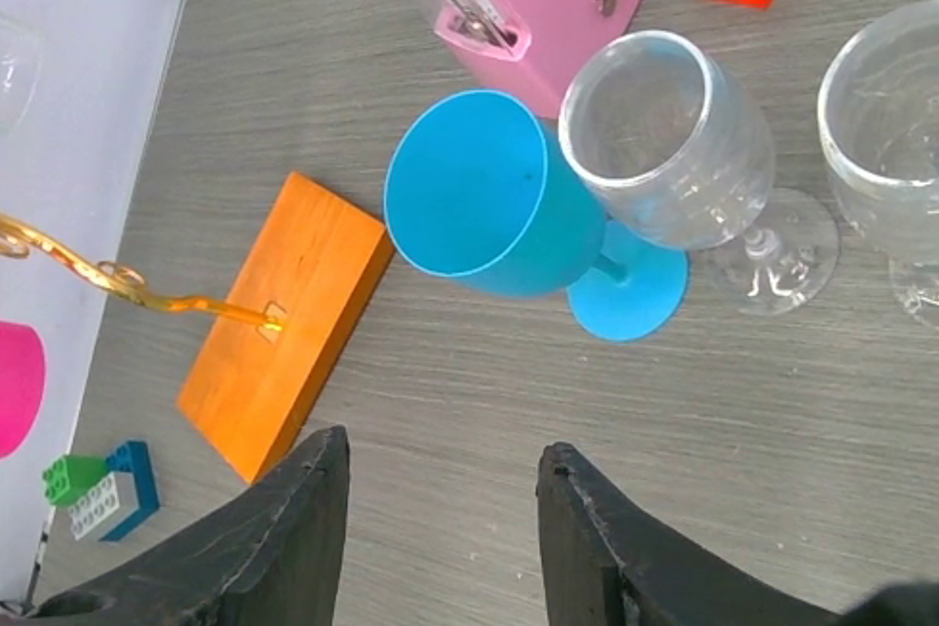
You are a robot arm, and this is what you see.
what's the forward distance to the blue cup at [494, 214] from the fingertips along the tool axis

0.236m forward.

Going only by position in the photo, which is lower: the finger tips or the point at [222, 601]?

The point at [222, 601] is lower in the photo.

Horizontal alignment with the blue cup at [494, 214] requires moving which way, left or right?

Right, judging by the image.

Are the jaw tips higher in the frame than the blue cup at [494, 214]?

No.

